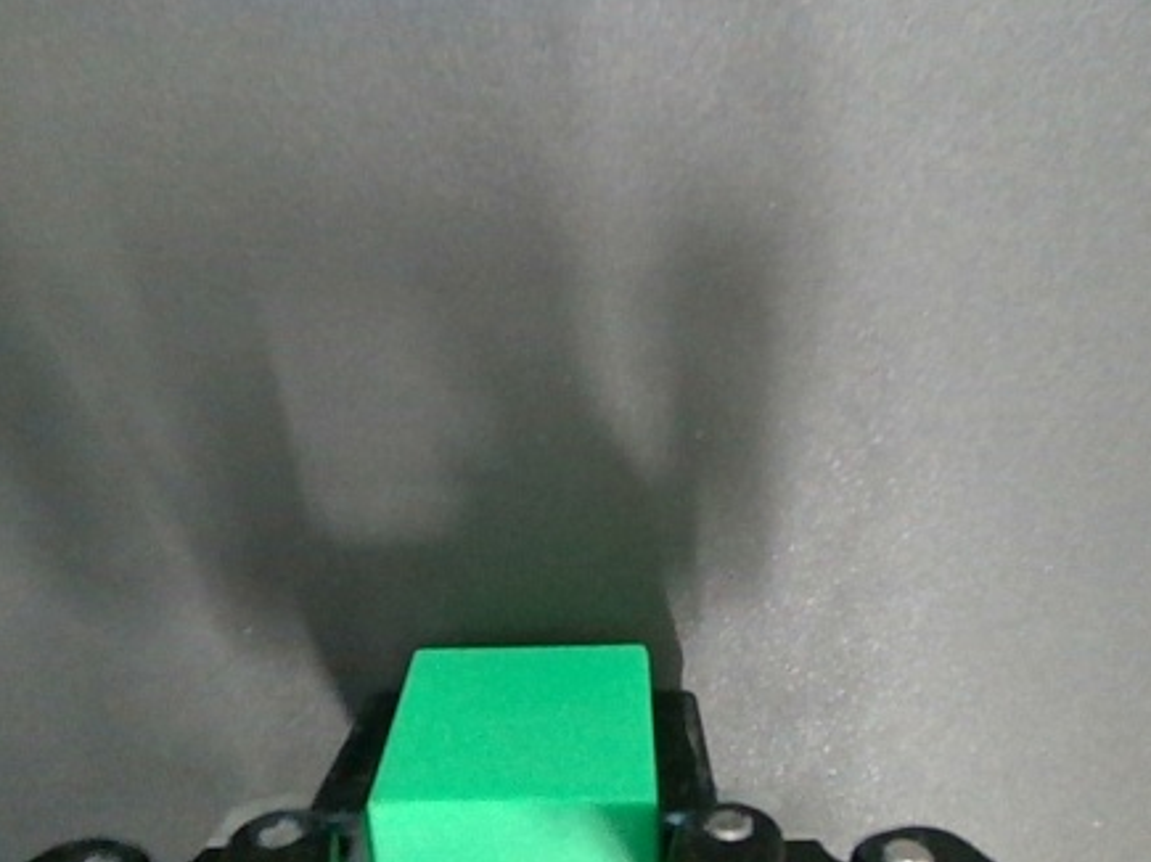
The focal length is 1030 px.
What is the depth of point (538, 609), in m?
0.156
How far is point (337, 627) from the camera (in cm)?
15.6
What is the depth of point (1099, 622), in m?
0.159
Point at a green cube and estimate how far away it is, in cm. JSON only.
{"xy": [517, 799], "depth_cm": 12.1}
